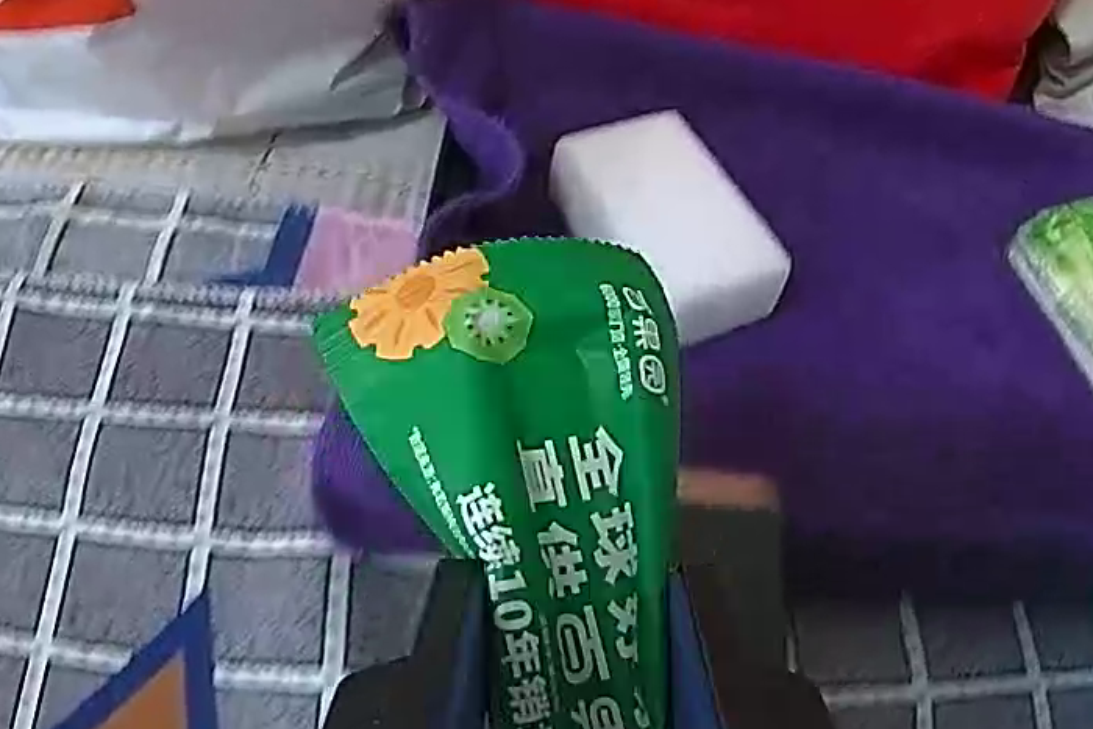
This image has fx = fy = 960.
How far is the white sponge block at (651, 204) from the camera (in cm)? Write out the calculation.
Real span ~ 8.8 cm
Edge pixels: (591, 128), (746, 325)
Span in the image = sqrt((746 - 591)**2 + (325 - 128)**2) = 251 px
Distance from the camera = focal length * real span / span in the image = 960 * 8.8 / 251 = 33.7 cm
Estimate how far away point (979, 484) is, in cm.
30.6
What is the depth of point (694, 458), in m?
0.295
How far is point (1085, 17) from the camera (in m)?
0.380
